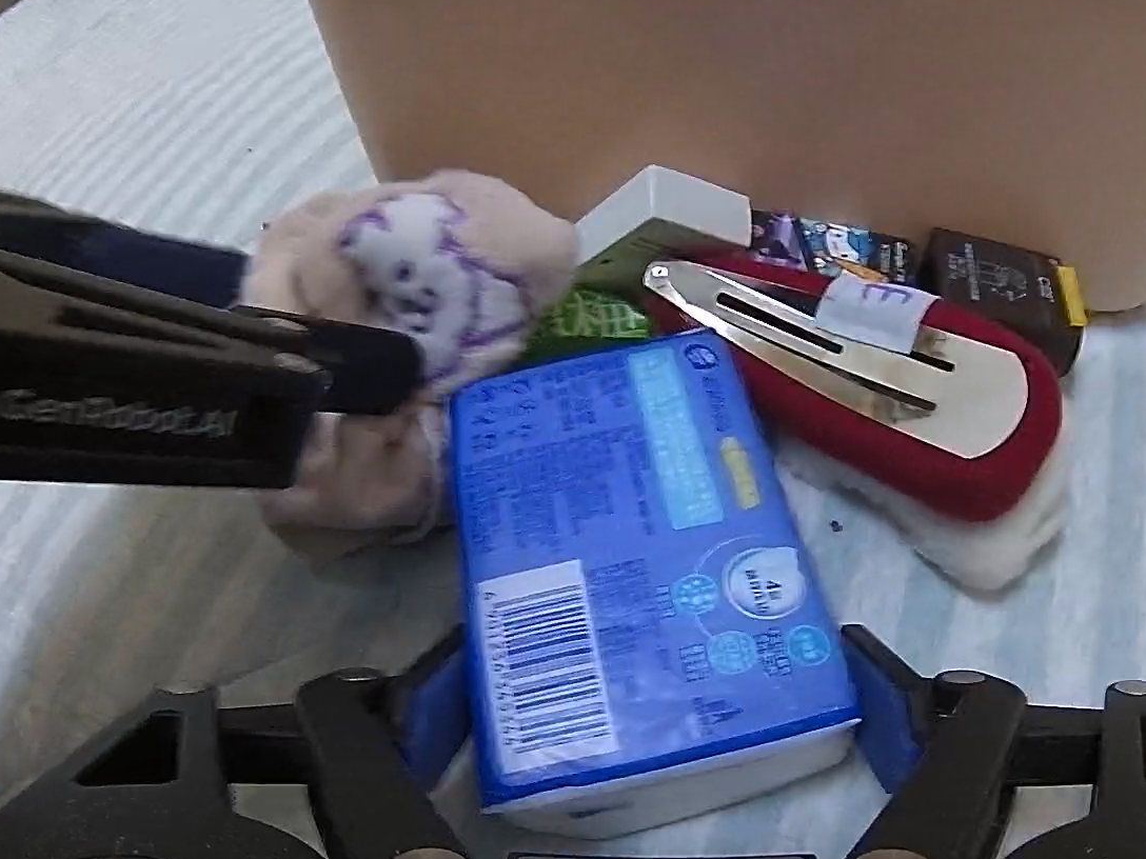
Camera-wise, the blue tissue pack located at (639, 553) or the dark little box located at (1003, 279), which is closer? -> The blue tissue pack
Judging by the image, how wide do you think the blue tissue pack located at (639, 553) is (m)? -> 0.062 m
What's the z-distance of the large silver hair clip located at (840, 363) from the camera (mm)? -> 168 mm
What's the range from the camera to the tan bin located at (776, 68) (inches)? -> 6.8 in
